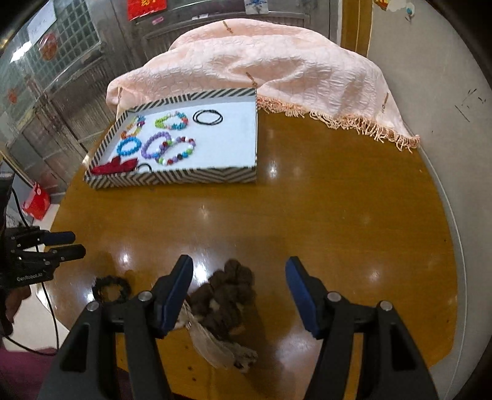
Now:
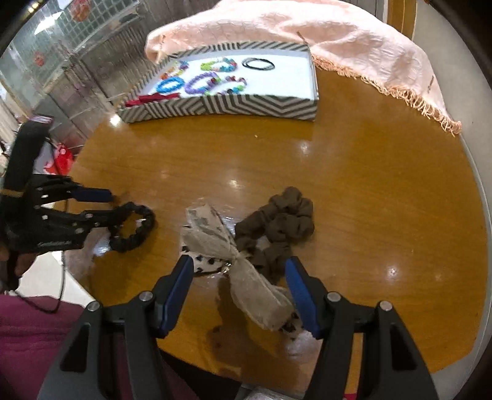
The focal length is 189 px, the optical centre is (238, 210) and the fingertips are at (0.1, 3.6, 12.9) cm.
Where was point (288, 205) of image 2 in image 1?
[228, 278]
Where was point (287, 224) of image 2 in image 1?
[228, 293]
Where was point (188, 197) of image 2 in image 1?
[154, 269]
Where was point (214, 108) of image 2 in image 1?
[166, 180]
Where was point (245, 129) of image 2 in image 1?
[195, 198]
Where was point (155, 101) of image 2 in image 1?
[115, 174]
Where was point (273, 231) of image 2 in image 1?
[219, 299]
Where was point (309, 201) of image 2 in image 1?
[247, 269]
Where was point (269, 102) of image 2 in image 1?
[211, 173]
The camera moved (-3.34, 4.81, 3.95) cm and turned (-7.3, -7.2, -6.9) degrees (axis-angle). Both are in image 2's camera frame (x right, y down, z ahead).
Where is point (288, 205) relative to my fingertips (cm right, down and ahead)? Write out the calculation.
Same point in image 1: (228, 278)
Lens distortion: too large to triangulate
Depth by eye ≈ 15.2 cm
Right of the camera ≈ 4.2 cm
Down from the camera ≈ -0.4 cm
From the fingertips = (right, down, depth) − fingertips = (4.2, -0.4, 15.2) − (0.1, 3.6, 12.9) = (4.1, -4.0, 2.3) cm
If I closed now, would that point be between the fingertips? no
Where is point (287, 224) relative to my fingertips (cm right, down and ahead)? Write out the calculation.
Same point in image 1: (228, 293)
Lens distortion: small
Without the rotation = (228, 293) rotated by (7.3, 7.2, 6.9) degrees = (244, 265)
Disparity in x = 244 − 287 = -43 px
Pixels from centre = 244 − 238 = 6 px
Depth = (focal length × move right − pixels from centre × move ahead) / disparity = (189 × (-3.34) − 6 × 3.95) / (-43) = (-631.26 − 23.7) / (-43) = -654.96 / (-43) = 15.2 cm
Right of the camera = (x − centre x) × depth / focal length = (287 − 238) × 15.2 / 189 = 3.9 cm
Down from the camera = (y − centre y) × depth / focal length = (224 − 210) × 15.2 / 189 = 1.1 cm
From the fingertips = (right, down, depth) − fingertips = (3.9, 1.1, 15.2) − (0.1, 3.6, 12.9) = (3.8, -2.5, 2.3) cm
If I closed now, would that point be between the fingertips? no
